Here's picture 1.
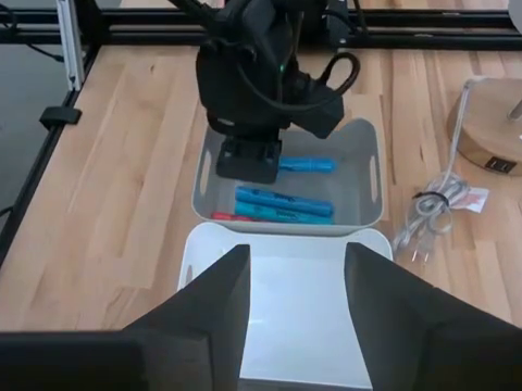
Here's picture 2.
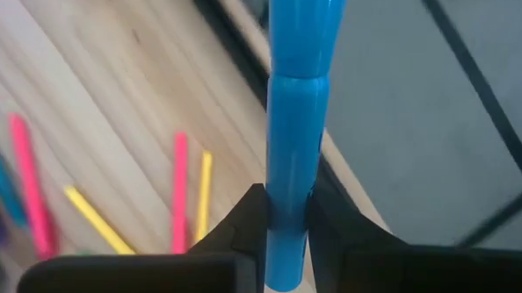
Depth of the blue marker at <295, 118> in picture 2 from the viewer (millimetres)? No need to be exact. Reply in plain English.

79 mm, roughly.

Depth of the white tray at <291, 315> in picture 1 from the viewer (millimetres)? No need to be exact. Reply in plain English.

About 377 mm from the camera.

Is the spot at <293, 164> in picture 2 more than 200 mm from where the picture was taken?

No

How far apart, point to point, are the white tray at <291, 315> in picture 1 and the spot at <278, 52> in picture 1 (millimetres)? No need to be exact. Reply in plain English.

Somewhere around 265 mm.

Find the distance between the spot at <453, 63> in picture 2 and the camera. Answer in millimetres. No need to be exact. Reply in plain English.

1225 mm.

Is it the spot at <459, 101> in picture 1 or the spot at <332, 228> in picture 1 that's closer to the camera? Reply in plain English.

That's the spot at <332, 228> in picture 1.

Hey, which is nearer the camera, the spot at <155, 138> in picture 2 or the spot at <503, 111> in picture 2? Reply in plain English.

The spot at <155, 138> in picture 2 sits closer.

